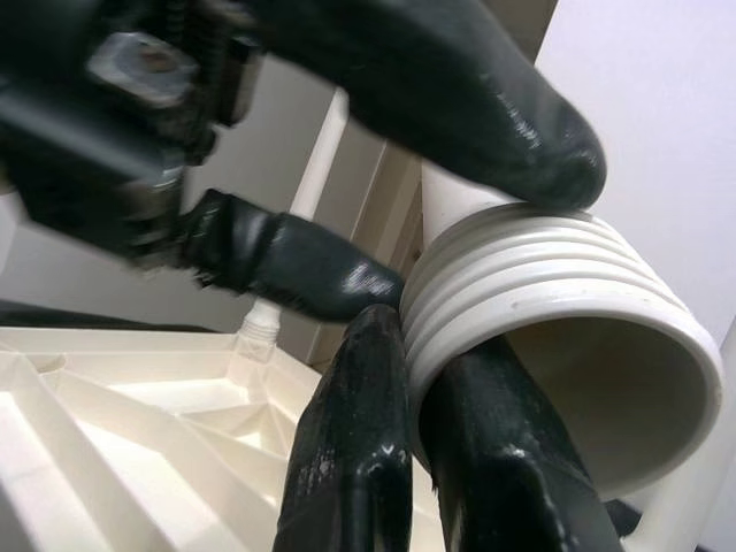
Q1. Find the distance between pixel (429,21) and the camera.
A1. 60 millimeters

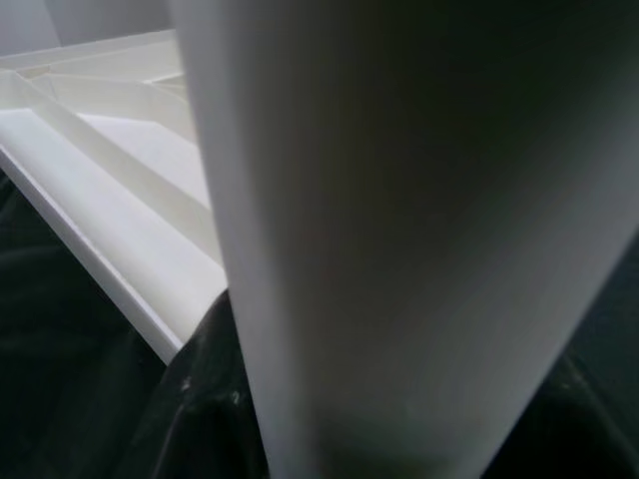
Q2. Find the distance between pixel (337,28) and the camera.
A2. 43 millimeters

